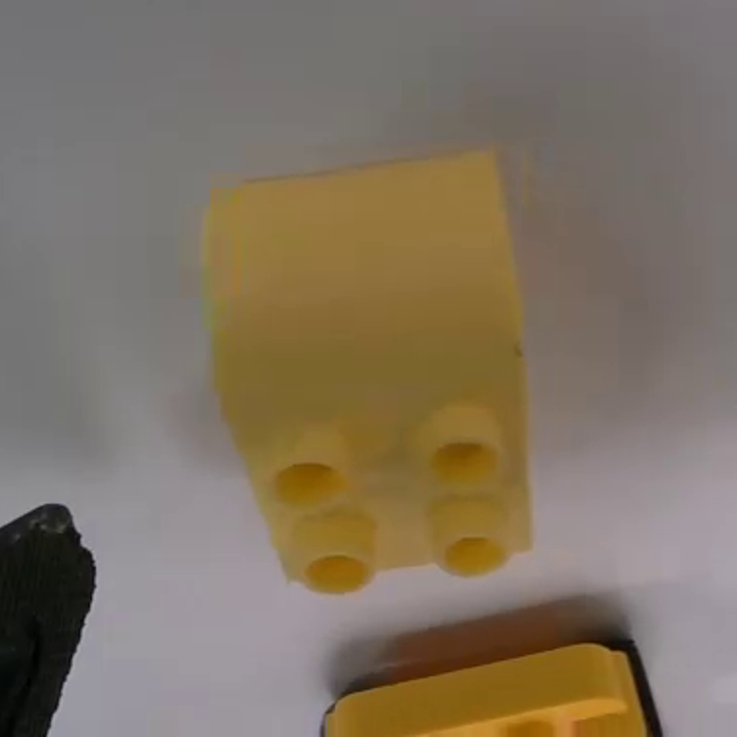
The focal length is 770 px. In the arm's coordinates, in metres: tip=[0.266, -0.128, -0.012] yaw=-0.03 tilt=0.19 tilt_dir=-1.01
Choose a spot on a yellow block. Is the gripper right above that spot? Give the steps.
Yellow block: at (575, 688)
Where the gripper would land: (450, 551)
Gap right in the picture ≈ 0.021 m
Gap up in the picture ≈ -0.044 m
Picture right, in the arm's axes = (cos(yaw), sin(yaw)) = (cos(-0.03), sin(-0.03)) = (1.000, -0.030)
Picture up, in the arm's axes = (-sin(yaw), cos(yaw)) = (0.030, 1.000)
Move = gap right × picture right + gap up × picture up = 0.021 × (1.000, -0.030) + (-0.044) × (0.030, 1.000) = (0.020, -0.045) m
New position = tip + move = (0.266, -0.128) + (0.020, -0.045) = (0.286, -0.173) m
Length of the move = √(0.020² + (-0.045)²) = 0.049 m
Lined up (within 0.02 m)? 0.049 ≥ 0.02, so no
